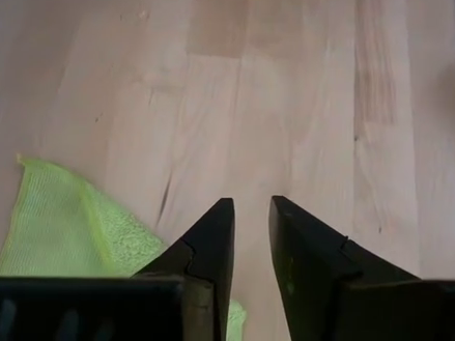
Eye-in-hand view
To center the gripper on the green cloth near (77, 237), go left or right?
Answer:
Left
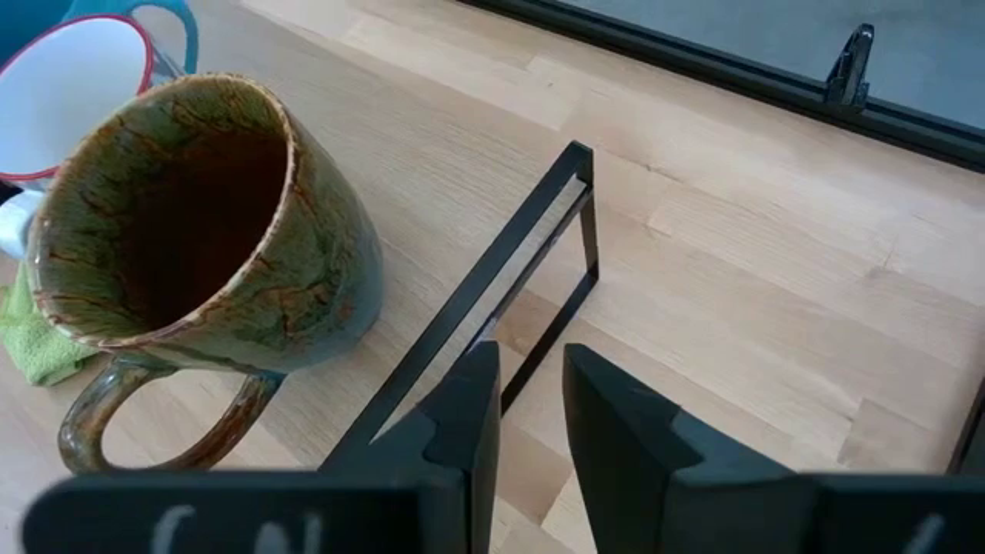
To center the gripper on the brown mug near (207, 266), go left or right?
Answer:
Left
